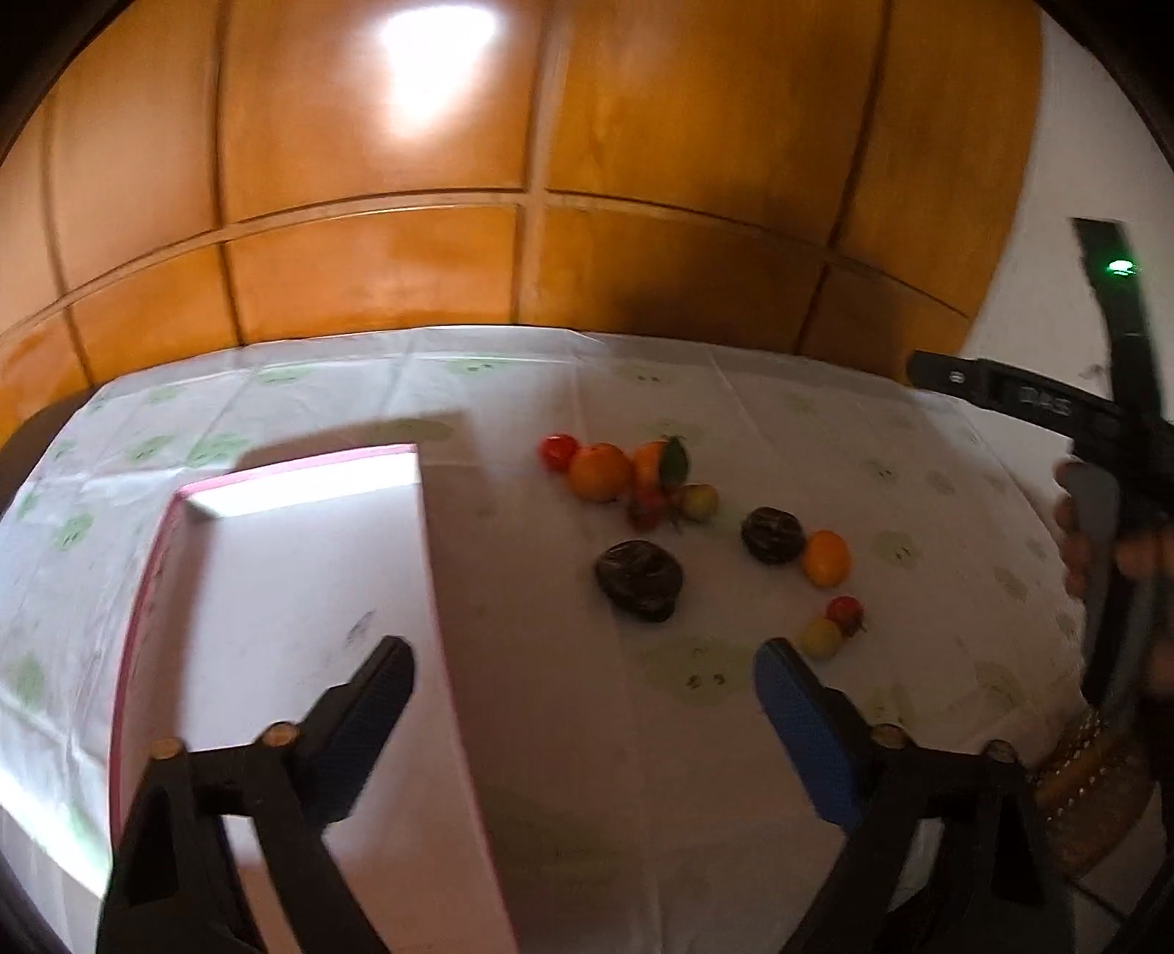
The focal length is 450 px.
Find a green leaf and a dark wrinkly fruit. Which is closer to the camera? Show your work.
Green leaf: pixel (674, 459), depth ≈ 27.4 cm
Dark wrinkly fruit: pixel (642, 577), depth ≈ 22.4 cm
Comparison: 22.4 < 27.4
Closer: dark wrinkly fruit
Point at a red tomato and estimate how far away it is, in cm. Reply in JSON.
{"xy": [556, 448], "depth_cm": 29.5}
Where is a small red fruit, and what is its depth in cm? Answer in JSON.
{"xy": [845, 610], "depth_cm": 22.9}
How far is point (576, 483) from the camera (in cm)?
28.1
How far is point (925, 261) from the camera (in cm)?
43.6
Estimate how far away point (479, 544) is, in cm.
25.0
